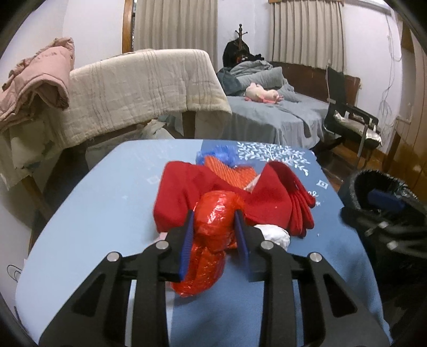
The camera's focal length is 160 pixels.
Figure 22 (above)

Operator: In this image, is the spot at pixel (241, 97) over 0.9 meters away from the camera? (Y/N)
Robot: Y
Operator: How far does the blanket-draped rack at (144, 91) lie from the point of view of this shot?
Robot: around 0.500 meters
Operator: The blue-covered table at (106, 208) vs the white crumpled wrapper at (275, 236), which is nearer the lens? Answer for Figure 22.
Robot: the white crumpled wrapper
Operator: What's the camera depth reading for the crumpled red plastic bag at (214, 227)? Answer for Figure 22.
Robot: around 0.106 meters
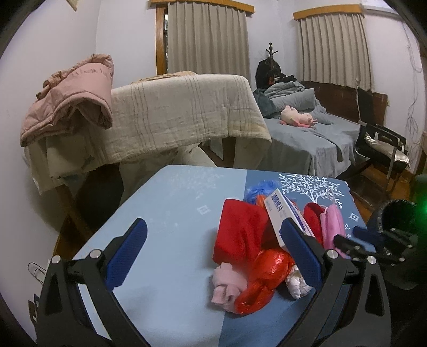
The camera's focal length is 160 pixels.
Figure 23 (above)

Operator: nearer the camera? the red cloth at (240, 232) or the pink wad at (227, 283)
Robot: the pink wad
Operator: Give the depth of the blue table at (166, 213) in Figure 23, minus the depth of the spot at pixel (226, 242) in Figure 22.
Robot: 0.216 meters
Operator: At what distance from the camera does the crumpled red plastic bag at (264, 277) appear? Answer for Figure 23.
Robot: around 0.146 meters
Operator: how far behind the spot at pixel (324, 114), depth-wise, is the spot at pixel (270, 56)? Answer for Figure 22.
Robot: around 1.276 meters
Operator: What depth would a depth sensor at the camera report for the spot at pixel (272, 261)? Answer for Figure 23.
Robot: around 0.154 meters
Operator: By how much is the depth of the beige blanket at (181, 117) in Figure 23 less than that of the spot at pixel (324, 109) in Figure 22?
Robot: 0.770 meters
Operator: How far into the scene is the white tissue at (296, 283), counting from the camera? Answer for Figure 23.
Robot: around 0.152 meters
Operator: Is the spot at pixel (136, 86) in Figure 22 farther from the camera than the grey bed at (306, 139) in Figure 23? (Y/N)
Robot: N
